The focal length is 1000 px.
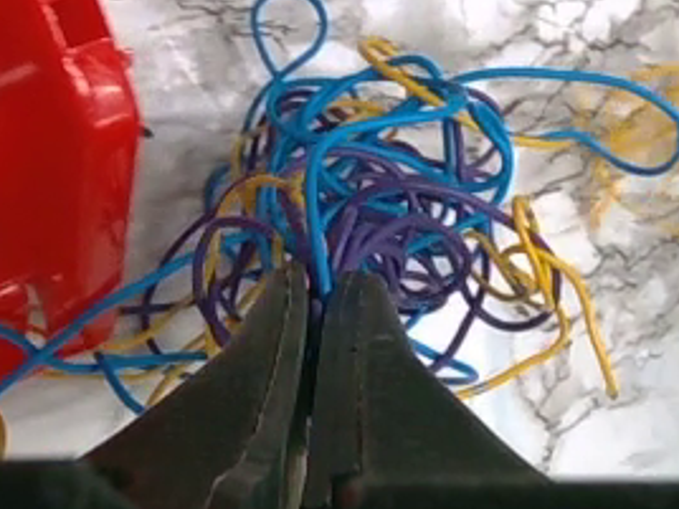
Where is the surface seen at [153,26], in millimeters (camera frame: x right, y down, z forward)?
(-43, -53, 229)

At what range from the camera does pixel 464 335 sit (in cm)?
26.9

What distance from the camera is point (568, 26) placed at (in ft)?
0.999

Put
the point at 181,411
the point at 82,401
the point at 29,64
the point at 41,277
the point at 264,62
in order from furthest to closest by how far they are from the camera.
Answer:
1. the point at 264,62
2. the point at 82,401
3. the point at 41,277
4. the point at 29,64
5. the point at 181,411

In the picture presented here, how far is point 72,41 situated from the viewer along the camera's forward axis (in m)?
0.140

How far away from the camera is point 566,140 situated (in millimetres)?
304

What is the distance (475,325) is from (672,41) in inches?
5.09

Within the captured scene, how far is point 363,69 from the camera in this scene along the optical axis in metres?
0.260

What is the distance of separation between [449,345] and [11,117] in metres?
0.145

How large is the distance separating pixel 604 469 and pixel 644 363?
3.7cm

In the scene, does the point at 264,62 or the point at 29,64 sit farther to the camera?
the point at 264,62

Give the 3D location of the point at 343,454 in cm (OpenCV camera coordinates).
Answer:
(0.0, 1.6, 8.0)

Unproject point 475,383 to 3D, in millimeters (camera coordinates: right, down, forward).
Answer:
(39, 36, 286)

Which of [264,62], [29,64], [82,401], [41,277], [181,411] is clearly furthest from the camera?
[264,62]

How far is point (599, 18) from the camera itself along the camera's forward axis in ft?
1.026

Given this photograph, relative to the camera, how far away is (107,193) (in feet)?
0.506

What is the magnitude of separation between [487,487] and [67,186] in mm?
131

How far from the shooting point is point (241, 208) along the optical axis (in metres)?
0.217

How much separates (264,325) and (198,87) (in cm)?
13.1

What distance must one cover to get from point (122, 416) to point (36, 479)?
200mm

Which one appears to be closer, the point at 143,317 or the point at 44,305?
the point at 44,305

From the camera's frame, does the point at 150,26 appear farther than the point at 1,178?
Yes

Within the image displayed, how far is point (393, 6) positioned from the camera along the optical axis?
0.267 m
